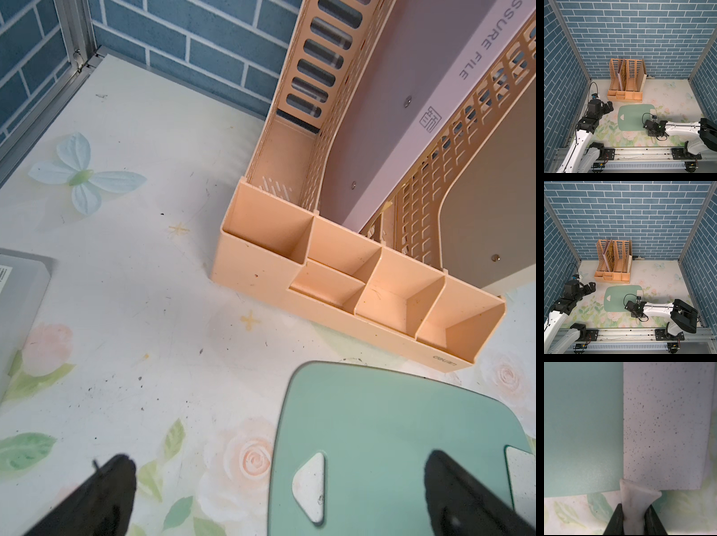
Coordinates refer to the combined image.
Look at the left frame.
Question: Give me the side offset to the peach file organiser at (361, 269), measured from the fingertips. Don't use digits.
Answer: Nine centimetres to the right.

Question: Ignoring left-right and up-down, how far ahead of the fingers along the gripper's axis is the peach file organiser at (361, 269)? Don't use digits.
Answer: Twenty-five centimetres.

